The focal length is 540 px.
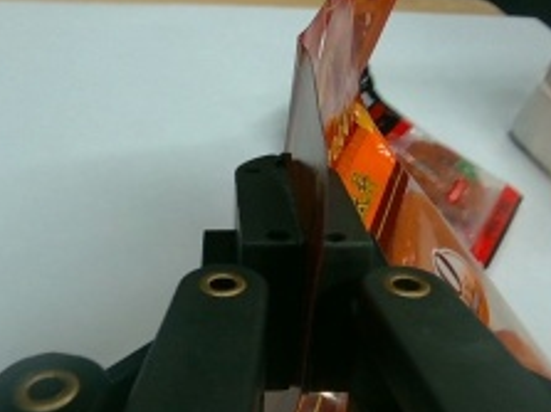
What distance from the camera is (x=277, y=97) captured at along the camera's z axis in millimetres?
379

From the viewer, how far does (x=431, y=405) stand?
0.057 m

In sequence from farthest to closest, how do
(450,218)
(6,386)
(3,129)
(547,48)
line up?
(547,48)
(450,218)
(3,129)
(6,386)

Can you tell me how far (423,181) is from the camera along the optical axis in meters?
0.333

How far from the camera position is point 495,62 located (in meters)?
0.569

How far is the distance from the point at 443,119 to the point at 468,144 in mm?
29

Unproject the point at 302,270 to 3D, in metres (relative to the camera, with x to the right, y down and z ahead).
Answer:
(0.004, 0.011, 0.090)

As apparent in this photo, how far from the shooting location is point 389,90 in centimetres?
44.4

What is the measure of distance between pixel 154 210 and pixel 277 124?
12.3cm

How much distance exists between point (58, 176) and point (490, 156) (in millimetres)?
321

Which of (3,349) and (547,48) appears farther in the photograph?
(547,48)

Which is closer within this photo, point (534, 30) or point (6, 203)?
point (6, 203)

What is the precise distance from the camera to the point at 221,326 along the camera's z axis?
2.71 inches

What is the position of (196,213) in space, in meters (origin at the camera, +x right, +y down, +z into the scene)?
(-0.041, 0.004, 0.275)

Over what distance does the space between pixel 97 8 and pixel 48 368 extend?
368 mm

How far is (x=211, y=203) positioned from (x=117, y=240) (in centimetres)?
5.8

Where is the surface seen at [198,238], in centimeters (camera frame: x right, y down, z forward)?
(-3.8, 1.6, 26.4)

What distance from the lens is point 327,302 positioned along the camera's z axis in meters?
0.087

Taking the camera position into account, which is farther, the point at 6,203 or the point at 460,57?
the point at 460,57

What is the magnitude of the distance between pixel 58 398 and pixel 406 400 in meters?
0.040

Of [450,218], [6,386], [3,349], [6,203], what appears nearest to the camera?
[6,386]

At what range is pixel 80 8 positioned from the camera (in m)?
0.370

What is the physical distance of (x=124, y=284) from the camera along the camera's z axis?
230 mm
